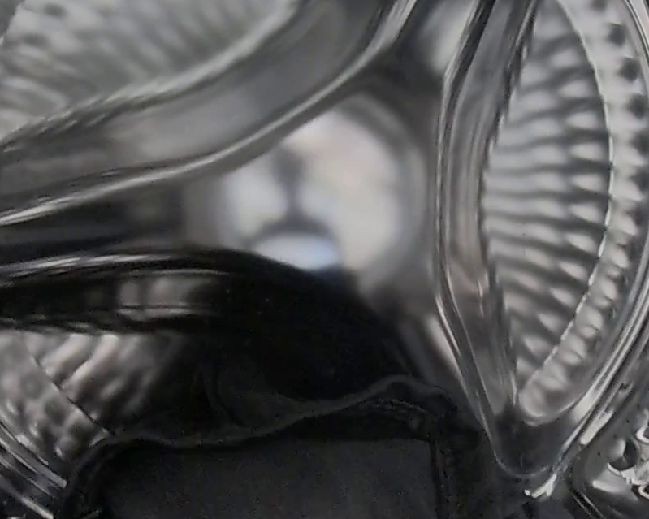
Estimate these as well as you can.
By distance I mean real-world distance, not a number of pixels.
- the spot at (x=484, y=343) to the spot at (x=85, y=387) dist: 21.9cm.
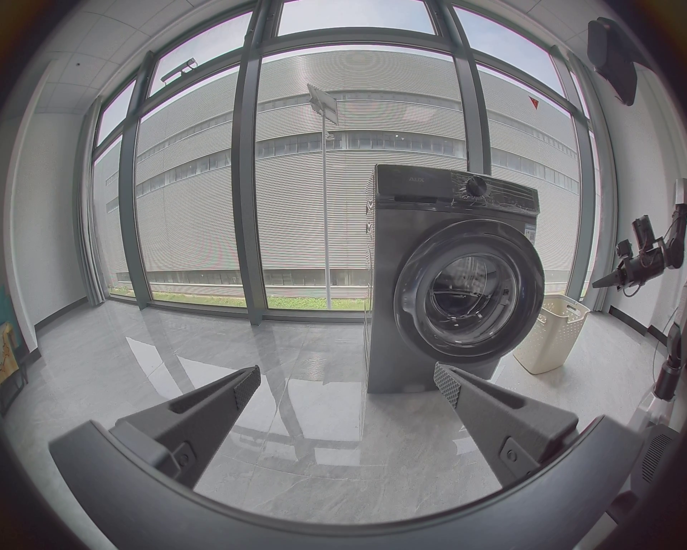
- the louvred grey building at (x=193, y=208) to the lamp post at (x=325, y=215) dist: 103.7cm.
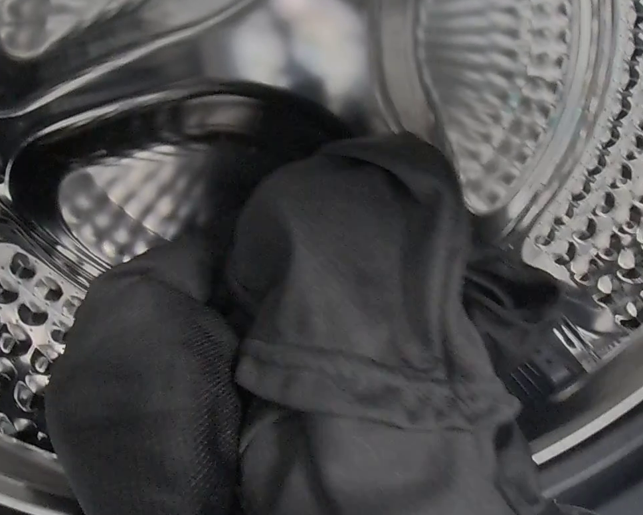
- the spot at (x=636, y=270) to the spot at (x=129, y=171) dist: 36.9cm.
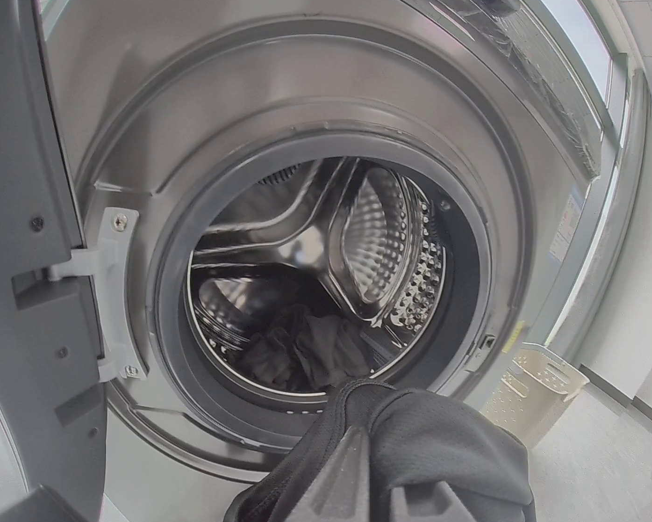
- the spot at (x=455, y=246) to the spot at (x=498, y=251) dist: 4.7cm.
